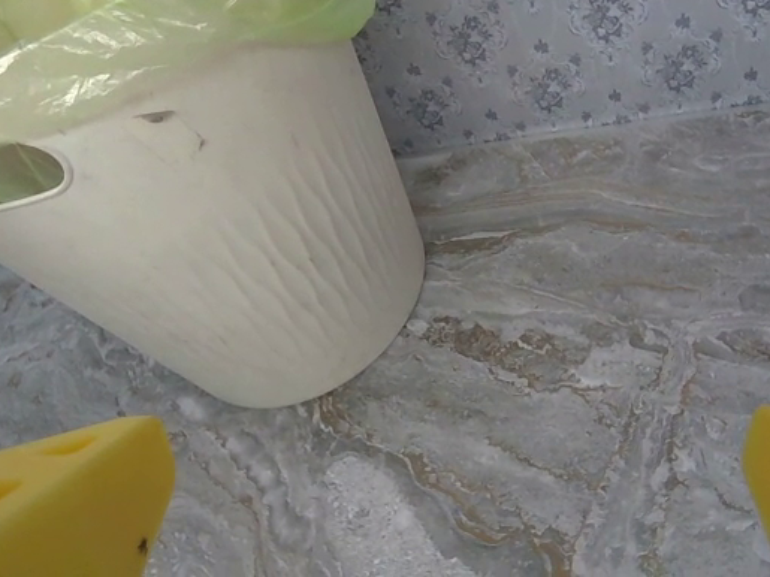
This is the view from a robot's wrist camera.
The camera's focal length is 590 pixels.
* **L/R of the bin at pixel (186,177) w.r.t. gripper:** left
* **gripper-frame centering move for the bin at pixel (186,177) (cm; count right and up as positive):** (-11.8, -2.1)
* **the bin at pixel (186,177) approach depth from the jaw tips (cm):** 17.2
